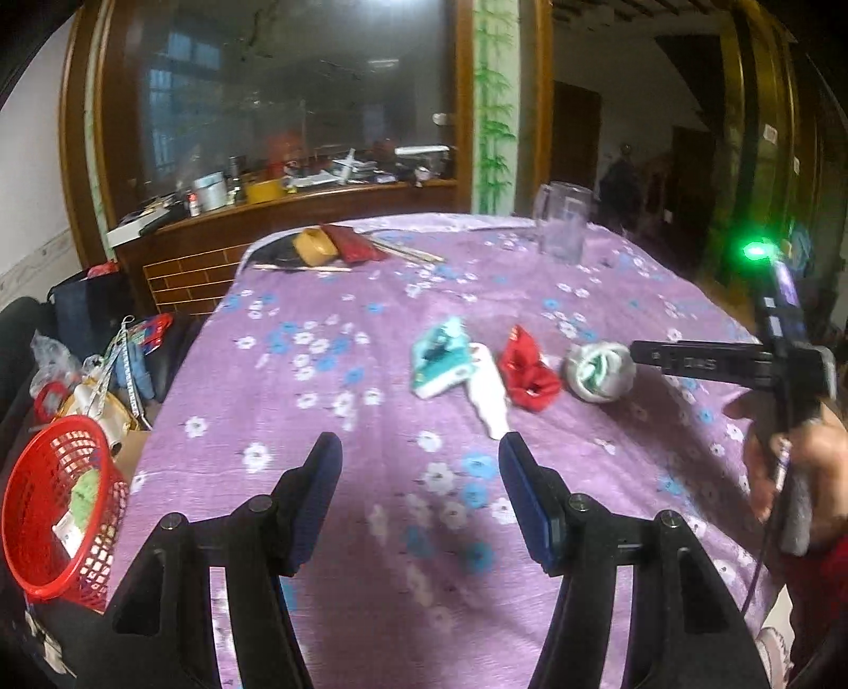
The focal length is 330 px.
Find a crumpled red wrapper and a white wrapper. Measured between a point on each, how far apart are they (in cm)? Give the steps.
Crumpled red wrapper: pixel (528, 377), depth ≈ 26.5 cm
White wrapper: pixel (489, 395), depth ≈ 25.8 cm
Gap across the image ≈ 3.8 cm
Depth gap = 26.5 − 25.8 = 0.7 cm
Total distance = √(gap across the image² + depth gap²) = √(3.8² + 0.7²) = 3.9 cm
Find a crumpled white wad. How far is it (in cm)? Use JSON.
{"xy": [599, 374], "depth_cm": 26.1}
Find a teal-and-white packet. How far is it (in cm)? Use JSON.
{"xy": [441, 363], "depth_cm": 27.6}
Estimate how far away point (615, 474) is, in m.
0.209
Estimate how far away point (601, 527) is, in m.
0.063
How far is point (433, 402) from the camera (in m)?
0.281
